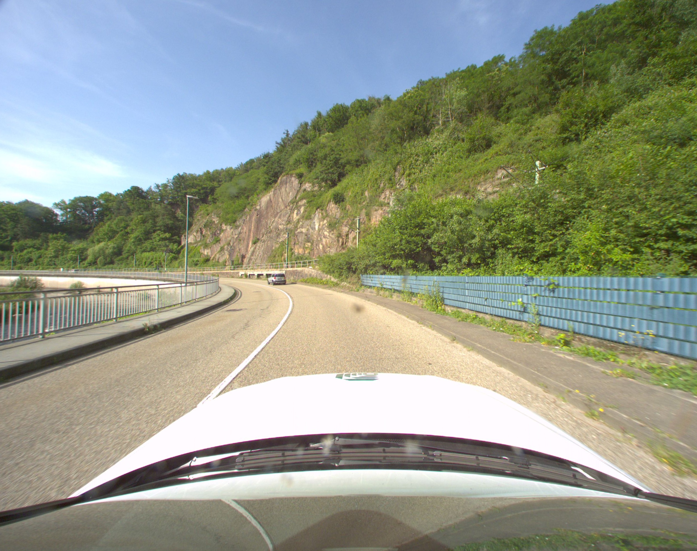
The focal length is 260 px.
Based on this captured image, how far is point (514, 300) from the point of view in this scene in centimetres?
617

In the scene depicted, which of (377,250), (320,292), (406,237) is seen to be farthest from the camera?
(320,292)

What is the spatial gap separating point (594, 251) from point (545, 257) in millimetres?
2498

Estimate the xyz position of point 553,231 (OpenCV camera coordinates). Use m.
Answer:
(8.11, -1.71, 10.60)

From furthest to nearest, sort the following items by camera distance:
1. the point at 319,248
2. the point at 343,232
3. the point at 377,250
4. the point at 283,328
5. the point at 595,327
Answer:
1. the point at 319,248
2. the point at 343,232
3. the point at 377,250
4. the point at 283,328
5. the point at 595,327

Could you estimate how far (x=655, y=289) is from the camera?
3606 mm

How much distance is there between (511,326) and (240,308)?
41.2 feet

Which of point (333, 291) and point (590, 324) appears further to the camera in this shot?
point (333, 291)

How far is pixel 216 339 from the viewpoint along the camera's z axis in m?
6.92

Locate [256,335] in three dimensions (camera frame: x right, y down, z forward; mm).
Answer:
(-2636, 1663, 7099)

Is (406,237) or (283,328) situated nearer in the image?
(283,328)

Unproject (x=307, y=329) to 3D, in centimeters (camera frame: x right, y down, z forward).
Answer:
(-131, 159, 750)

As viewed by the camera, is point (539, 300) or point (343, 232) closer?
point (539, 300)

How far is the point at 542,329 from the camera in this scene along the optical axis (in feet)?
17.3

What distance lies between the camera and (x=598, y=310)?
432 cm

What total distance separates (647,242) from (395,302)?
8.88 meters

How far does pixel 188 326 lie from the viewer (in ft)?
30.9

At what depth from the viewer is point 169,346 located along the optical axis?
6.42 m

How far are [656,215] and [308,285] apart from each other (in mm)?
29228

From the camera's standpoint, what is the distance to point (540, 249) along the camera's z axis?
1065 centimetres

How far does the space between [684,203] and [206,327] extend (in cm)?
1480

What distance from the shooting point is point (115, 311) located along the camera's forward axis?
29.5 ft

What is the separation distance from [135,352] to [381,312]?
7.63m
